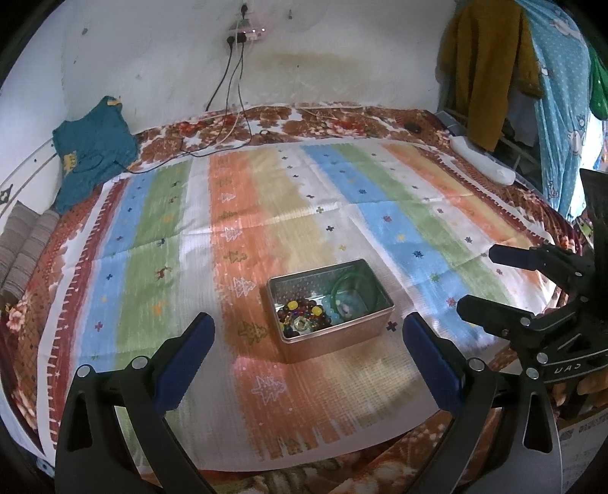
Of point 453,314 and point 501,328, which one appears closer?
point 501,328

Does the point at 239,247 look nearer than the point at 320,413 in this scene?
No

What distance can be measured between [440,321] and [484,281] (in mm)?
174

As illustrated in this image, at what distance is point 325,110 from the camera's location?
3.169 ft

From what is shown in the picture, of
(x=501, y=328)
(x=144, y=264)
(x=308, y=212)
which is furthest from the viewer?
(x=308, y=212)

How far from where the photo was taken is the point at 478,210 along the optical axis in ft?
1.906

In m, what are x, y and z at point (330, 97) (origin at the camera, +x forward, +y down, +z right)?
(0.992, -0.768, 0.111)

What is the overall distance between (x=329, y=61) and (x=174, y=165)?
85.4 centimetres

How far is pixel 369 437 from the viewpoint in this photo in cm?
18.6

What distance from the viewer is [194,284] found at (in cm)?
34.0

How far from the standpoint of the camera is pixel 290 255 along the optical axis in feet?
1.338

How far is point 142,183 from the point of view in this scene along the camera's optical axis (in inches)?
22.20

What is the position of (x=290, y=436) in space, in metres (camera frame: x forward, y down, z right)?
(0.192, 0.200, -0.019)

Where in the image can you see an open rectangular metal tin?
(330, 344)

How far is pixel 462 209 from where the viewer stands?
57.2 centimetres

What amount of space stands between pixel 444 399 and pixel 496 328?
0.064 metres

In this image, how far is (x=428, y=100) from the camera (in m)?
1.078

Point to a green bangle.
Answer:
(353, 291)

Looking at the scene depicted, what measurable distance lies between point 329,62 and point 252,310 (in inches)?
44.70
